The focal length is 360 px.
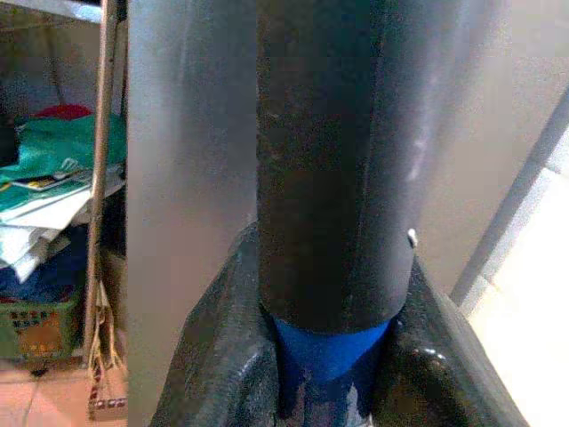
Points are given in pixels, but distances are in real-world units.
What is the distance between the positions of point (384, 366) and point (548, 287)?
68.9 cm

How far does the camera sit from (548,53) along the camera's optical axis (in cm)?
46.4

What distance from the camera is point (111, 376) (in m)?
0.843

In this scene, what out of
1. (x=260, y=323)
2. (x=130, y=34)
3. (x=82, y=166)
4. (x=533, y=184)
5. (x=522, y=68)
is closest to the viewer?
(x=260, y=323)

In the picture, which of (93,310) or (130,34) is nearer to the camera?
(130,34)

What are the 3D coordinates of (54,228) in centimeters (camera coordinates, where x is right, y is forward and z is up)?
(-37.5, 59.2, -3.2)

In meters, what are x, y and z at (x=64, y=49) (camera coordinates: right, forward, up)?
(-0.524, 0.864, 0.381)

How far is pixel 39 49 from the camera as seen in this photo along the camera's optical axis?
856 mm

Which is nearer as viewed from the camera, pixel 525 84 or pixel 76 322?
pixel 525 84

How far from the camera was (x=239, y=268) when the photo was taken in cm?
6.9

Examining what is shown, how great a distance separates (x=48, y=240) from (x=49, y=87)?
1.515 feet

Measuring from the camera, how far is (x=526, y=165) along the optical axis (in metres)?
0.573

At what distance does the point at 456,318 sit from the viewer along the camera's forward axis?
0.204 feet

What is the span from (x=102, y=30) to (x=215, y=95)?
0.956ft

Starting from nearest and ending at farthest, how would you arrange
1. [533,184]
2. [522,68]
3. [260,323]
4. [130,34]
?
[260,323] < [130,34] < [522,68] < [533,184]

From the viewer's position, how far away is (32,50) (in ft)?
2.802

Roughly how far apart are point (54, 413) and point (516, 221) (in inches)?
40.49

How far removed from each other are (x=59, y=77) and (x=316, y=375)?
41.85 inches

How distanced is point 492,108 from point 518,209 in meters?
0.245

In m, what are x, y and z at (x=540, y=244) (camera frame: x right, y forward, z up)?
(0.442, 0.620, -0.061)

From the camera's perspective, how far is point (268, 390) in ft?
0.197

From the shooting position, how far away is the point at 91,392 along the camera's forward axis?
0.810 m

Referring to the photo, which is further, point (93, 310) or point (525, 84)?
point (93, 310)
